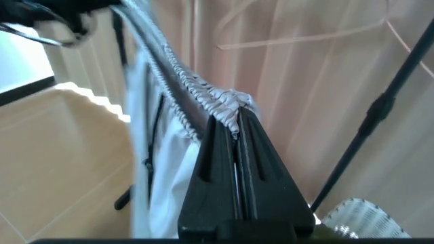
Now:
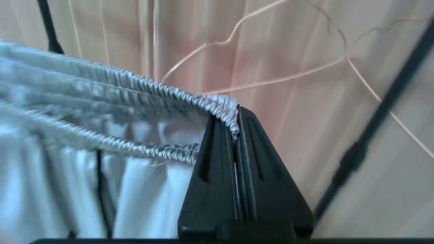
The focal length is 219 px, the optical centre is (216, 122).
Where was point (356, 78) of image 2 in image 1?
[394, 39]
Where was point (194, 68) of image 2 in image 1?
[232, 34]
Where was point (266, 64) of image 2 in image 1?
[302, 28]
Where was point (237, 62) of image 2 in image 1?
[273, 26]
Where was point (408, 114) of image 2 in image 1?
out of view
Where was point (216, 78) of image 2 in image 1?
[253, 43]
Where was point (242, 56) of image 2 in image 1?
[279, 21]
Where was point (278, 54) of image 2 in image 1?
[314, 17]
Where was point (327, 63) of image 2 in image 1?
[364, 25]
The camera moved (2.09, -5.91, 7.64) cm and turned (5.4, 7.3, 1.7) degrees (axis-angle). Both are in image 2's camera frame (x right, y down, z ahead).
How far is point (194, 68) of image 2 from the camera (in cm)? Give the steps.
Match in image 1: (232, 34)
Lens distortion: small
Corrected for the turn = (232, 34) rotated by (-5.4, -7.3, -1.7) degrees = (202, 57)
Disparity in y = 57 - 68 = -11 px
Pixels from centre = 57 - 122 = -65 px
Depth = (focal length * move down - pixels from centre * move ahead) / disparity = (219 * (-5.91) - (-65) * 7.64) / (-11) = (-1294.29 - (-496.6)) / (-11) = -797.69 / (-11) = 72.5 cm
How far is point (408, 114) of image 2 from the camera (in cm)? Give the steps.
Match in image 1: out of view, so can't triangulate
Depth ~ 56.4 cm
